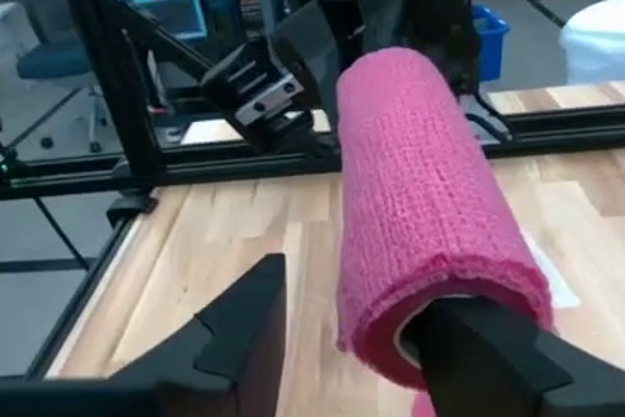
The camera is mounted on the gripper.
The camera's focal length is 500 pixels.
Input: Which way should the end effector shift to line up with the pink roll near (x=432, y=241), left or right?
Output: Right
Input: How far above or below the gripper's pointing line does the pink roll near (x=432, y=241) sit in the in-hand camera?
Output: Up: 17 mm
